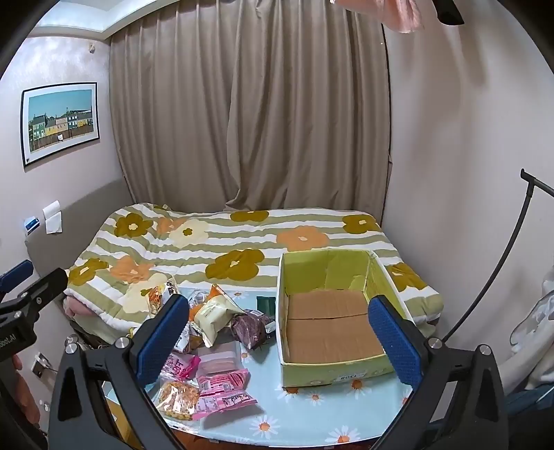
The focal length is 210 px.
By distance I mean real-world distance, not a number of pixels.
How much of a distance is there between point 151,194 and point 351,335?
182.2 cm

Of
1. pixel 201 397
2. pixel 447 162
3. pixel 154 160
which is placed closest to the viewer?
pixel 201 397

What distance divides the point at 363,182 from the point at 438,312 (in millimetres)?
1117

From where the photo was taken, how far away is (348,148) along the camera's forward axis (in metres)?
1.36

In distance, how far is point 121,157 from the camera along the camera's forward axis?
4.471 feet

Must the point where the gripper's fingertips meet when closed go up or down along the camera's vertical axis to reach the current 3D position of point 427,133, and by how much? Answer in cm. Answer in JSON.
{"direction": "up", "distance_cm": 57.9}

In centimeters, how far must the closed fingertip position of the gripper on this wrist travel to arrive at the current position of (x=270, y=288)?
76.8

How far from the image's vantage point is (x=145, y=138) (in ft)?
4.45

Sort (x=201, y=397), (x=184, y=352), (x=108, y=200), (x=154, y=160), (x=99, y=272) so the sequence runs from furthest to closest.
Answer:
(x=154, y=160), (x=108, y=200), (x=99, y=272), (x=184, y=352), (x=201, y=397)

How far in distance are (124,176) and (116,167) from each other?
12.1 centimetres

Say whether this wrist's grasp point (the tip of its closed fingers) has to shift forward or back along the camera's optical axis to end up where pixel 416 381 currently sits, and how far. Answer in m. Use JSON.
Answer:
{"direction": "back", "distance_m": 0.072}

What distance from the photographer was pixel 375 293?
49.2cm

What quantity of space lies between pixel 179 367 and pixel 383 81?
1794 millimetres

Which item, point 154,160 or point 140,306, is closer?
point 140,306

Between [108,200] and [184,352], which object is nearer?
[184,352]

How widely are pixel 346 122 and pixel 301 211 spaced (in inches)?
28.38

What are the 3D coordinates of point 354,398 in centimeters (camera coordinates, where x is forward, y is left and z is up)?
(30.8, -15.4, -32.2)

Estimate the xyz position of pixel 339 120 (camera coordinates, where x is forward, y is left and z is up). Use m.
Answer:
(1.290, -0.446, 0.817)

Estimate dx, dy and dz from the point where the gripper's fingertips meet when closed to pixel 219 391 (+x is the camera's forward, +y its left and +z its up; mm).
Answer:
(159, 101, -235)

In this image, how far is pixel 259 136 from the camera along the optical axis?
54.28 inches

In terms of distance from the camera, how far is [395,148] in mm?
1197

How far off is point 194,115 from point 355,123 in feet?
3.86

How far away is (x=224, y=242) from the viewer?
119.8cm

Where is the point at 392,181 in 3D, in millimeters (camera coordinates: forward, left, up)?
(1313, -821, 390)

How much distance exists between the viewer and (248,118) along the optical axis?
128.0cm

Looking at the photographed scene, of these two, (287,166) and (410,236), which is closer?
(410,236)

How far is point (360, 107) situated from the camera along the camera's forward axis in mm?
1209
